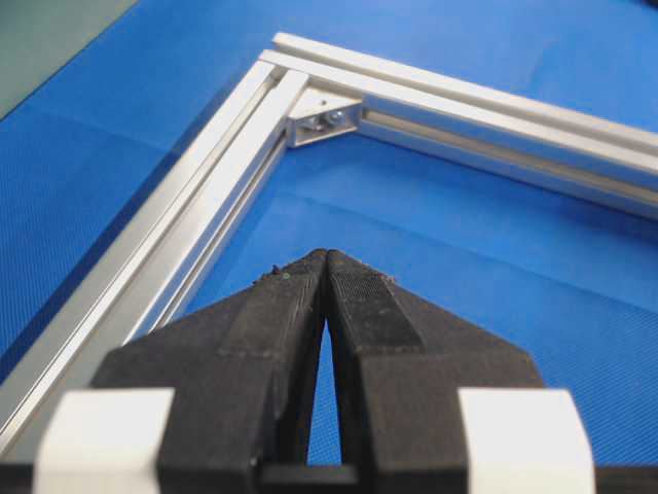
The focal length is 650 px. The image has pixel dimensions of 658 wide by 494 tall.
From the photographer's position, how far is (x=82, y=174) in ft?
1.029

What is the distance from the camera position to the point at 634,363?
0.863 feet

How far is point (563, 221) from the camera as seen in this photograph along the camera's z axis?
0.313 metres

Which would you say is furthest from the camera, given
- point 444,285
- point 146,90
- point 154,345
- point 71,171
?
point 146,90

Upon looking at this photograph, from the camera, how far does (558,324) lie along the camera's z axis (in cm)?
27.3

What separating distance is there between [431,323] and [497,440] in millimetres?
29

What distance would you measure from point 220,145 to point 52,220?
0.083 meters

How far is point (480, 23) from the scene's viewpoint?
42.8 centimetres

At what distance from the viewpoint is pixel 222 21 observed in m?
0.409

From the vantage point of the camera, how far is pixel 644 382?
258 millimetres

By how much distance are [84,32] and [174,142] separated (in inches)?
4.60

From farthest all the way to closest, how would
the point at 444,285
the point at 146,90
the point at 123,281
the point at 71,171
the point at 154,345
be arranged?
the point at 146,90 → the point at 71,171 → the point at 444,285 → the point at 123,281 → the point at 154,345

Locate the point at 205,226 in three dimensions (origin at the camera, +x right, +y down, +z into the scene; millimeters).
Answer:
(-45, -6, 265)

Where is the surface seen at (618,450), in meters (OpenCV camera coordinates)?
(0.111, 0.076, 0.239)

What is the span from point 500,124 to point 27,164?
22.9 cm

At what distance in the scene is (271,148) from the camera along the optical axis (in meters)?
0.324

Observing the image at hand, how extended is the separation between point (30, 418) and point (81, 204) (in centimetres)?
11.7

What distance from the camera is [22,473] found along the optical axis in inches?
2.65

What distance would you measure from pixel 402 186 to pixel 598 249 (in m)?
0.096

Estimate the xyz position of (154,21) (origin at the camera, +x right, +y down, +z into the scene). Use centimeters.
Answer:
(-10.0, -13.7, 40.4)

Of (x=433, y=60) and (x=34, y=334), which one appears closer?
(x=34, y=334)

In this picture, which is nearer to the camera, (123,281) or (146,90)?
(123,281)

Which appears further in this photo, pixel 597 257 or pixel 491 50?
pixel 491 50
